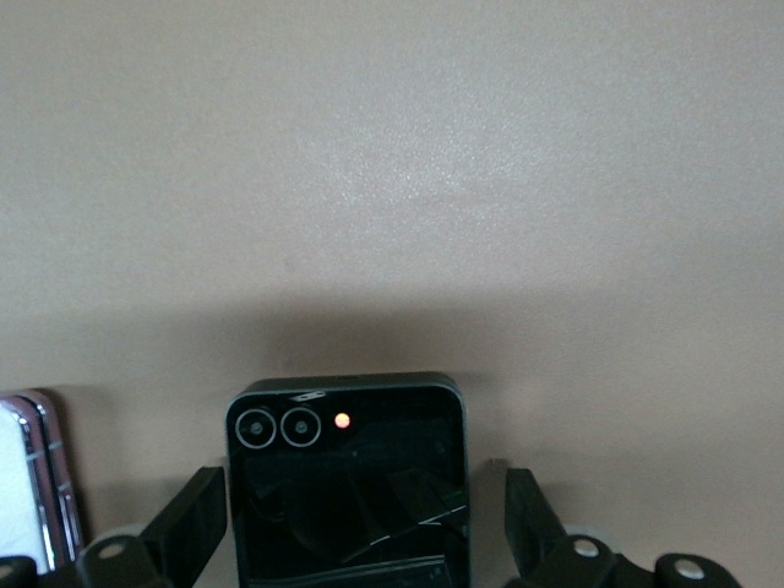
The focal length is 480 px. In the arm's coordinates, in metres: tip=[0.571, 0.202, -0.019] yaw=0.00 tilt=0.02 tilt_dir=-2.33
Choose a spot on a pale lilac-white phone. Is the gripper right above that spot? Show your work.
Pale lilac-white phone: at (32, 478)
Where the gripper would land: (366, 478)
Offset right in the image ~ -0.095 m
Offset up in the image ~ 0.014 m
Image right, in the arm's axes = (cos(yaw), sin(yaw)) = (cos(0.00), sin(0.00)) = (1.000, 0.000)
Image up, in the arm's axes = (-sin(yaw), cos(yaw)) = (0.000, 1.000)
Move = offset right * image right + offset up * image up = -0.095 * (1.000, 0.000) + 0.014 * (0.000, 1.000) = (-0.095, 0.014) m
Target = tip + move = (0.571, 0.202) + (-0.095, 0.014) = (0.476, 0.216) m
Length of the move = sqrt((-0.095)**2 + 0.014**2) = 0.096 m
Lined up (within 0.02 m)? 0.096 >= 0.02, so no
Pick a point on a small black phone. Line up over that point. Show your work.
Small black phone: at (349, 478)
Where the gripper would land: (366, 478)
Offset right in the image ~ -0.003 m
Offset up in the image ~ 0.014 m
Image right, in the arm's axes = (cos(yaw), sin(yaw)) = (cos(0.00), sin(0.00)) = (1.000, 0.000)
Image up, in the arm's axes = (-sin(yaw), cos(yaw)) = (0.000, 1.000)
Move = offset right * image right + offset up * image up = -0.003 * (1.000, 0.000) + 0.014 * (0.000, 1.000) = (-0.003, 0.014) m
Target = tip + move = (0.571, 0.202) + (-0.003, 0.014) = (0.568, 0.216) m
Length of the move = sqrt((-0.003)**2 + 0.014**2) = 0.014 m
Lined up already (within 0.02 m)? 0.014 < 0.02, so yes
